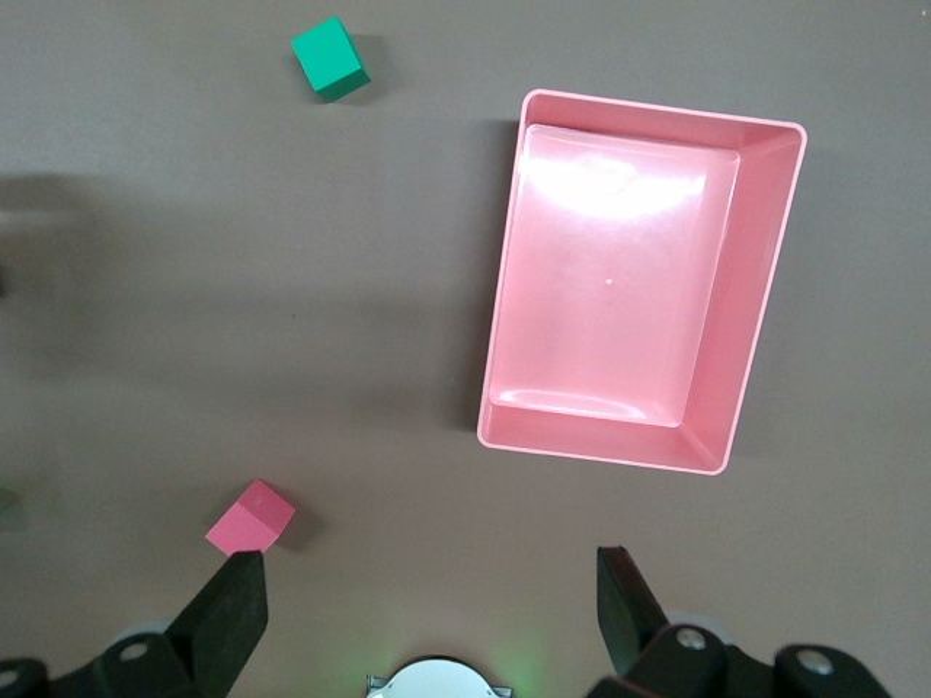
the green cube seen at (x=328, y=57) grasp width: 5 cm
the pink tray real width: 26 cm
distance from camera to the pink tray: 58 cm
